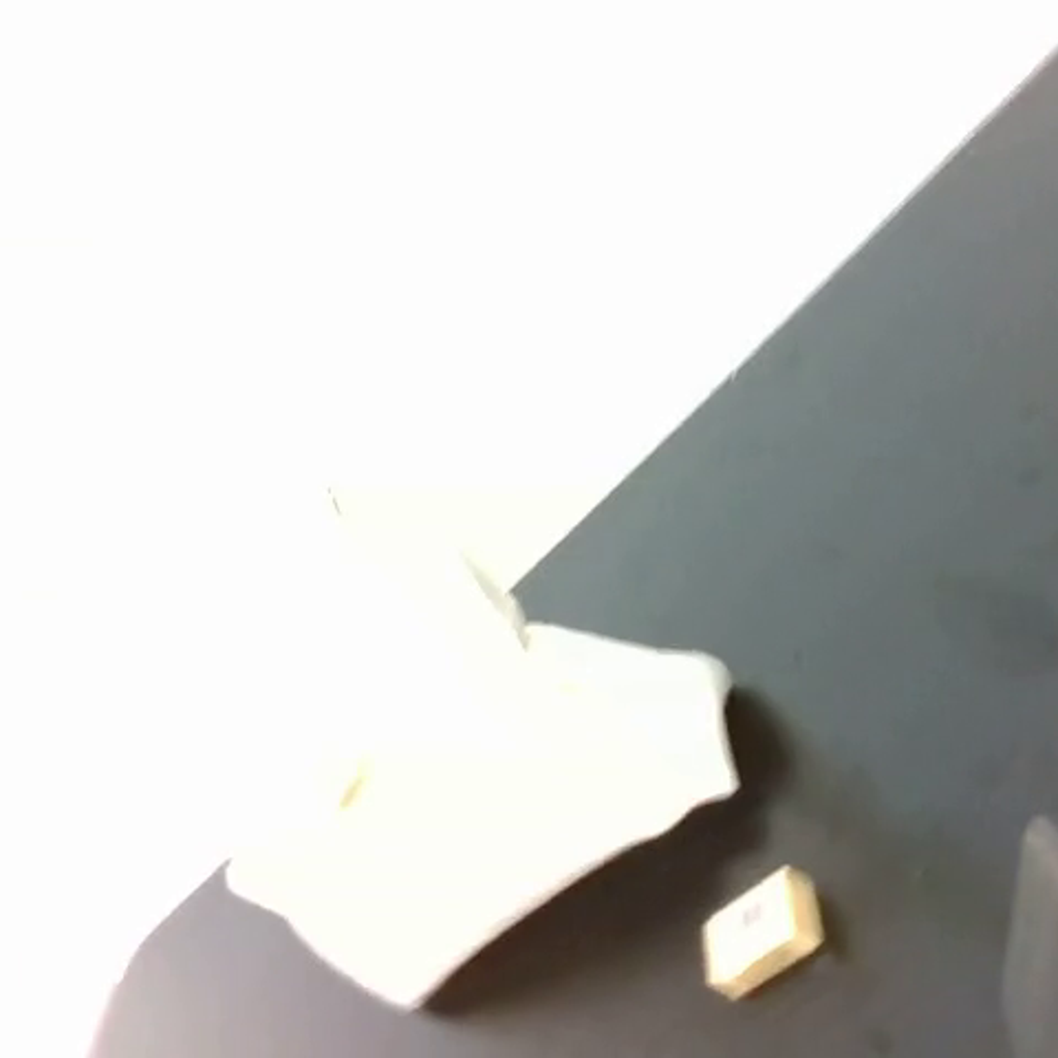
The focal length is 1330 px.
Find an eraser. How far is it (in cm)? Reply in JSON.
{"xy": [763, 931], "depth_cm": 40.2}
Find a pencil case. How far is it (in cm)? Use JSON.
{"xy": [499, 816], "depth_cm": 48.5}
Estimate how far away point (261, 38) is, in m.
0.633
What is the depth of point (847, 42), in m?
0.623
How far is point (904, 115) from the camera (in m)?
0.634
